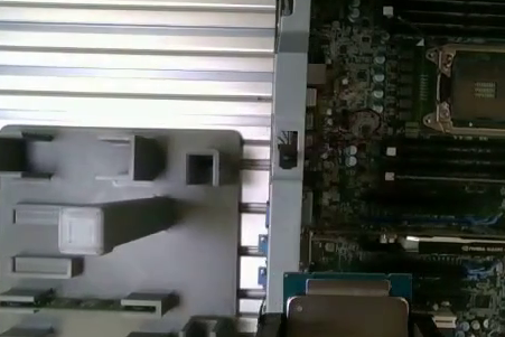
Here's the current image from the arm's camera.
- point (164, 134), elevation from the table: 0.0 centimeters
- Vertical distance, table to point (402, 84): 2.4 centimeters
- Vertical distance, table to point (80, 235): 14.0 centimeters
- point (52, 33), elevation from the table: 0.0 centimeters
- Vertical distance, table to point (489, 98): 2.0 centimeters
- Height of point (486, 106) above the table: 2.0 centimeters
